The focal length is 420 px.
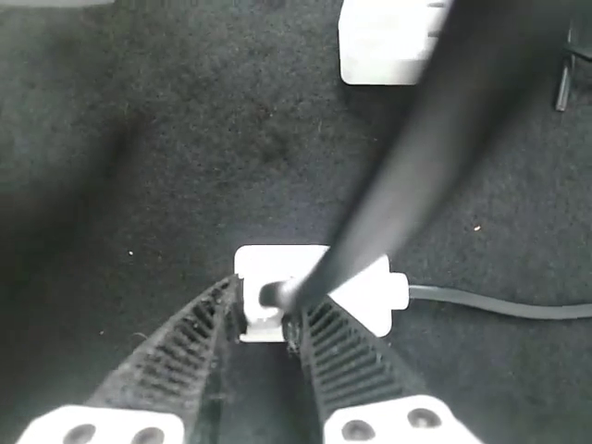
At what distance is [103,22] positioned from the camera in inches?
5.78

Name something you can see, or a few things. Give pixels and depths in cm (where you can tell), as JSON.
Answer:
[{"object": "black cable", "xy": [406, 157]}, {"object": "white two-prong plug", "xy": [368, 296], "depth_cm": 13.2}]

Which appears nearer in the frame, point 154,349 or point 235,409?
point 154,349

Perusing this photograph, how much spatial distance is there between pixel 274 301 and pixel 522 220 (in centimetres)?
9.4

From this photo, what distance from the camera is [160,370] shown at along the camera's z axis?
8.6 centimetres

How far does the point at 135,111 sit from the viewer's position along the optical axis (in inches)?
5.69

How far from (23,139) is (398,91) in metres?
0.130

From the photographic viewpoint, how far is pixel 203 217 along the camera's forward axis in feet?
0.468

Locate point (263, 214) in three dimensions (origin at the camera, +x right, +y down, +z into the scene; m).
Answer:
(-0.010, 0.000, 0.144)

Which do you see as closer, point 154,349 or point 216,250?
point 154,349

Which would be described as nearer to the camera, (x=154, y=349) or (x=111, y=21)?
(x=154, y=349)

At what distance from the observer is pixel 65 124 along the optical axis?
14.3cm

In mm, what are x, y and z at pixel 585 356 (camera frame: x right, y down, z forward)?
(103, 49, 146)

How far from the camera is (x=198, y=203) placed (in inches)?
5.63

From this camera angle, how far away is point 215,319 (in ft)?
0.337

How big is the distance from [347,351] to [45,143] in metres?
0.120

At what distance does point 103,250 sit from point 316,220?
0.072 metres

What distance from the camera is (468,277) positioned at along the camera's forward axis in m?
0.146
